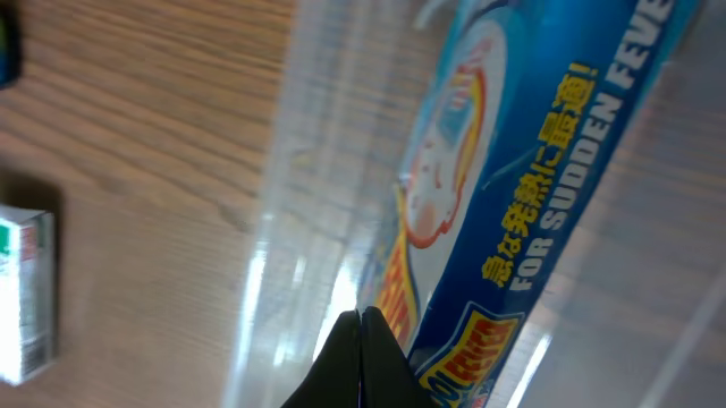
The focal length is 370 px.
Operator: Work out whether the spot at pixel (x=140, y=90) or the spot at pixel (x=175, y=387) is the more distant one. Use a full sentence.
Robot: Between the spot at pixel (x=140, y=90) and the spot at pixel (x=175, y=387), the more distant from the lens is the spot at pixel (x=175, y=387).
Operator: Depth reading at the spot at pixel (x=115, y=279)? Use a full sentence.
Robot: The distance between the lens and the spot at pixel (x=115, y=279) is 9 in.
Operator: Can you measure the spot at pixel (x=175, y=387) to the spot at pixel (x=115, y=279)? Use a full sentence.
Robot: The actual distance between the spot at pixel (x=175, y=387) and the spot at pixel (x=115, y=279) is close to 3 in.
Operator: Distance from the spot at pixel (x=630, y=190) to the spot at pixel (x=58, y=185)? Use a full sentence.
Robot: A straight line from the spot at pixel (x=58, y=185) to the spot at pixel (x=630, y=190) would be 12 in long.
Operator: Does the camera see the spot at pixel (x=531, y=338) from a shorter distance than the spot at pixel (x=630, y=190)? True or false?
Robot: False
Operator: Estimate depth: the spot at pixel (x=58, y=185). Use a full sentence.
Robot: The image puts the spot at pixel (x=58, y=185) at a depth of 9 in.
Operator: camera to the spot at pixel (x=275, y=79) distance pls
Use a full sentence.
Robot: The range from the camera to the spot at pixel (x=275, y=79) is 7 in.
